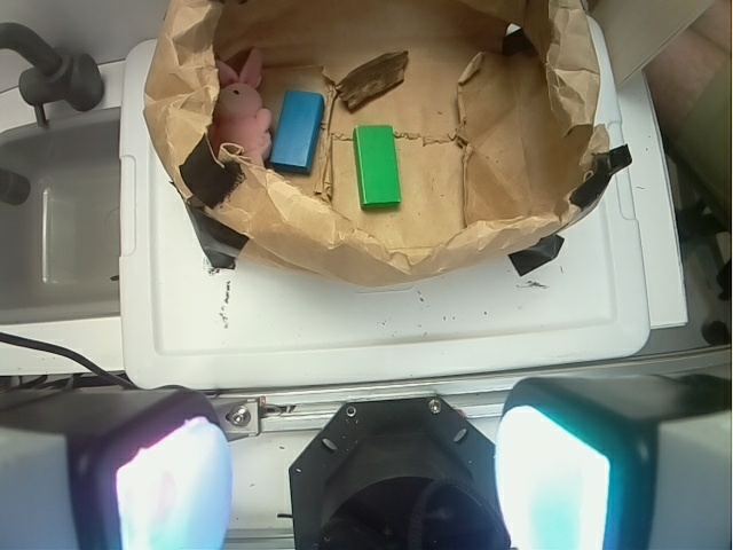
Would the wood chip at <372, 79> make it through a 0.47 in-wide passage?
No

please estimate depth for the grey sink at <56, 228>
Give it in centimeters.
31.8 cm

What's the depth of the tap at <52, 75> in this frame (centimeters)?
27.9 cm

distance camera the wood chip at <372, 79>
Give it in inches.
11.5 in

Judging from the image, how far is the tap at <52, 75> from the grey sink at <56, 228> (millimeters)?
128 mm

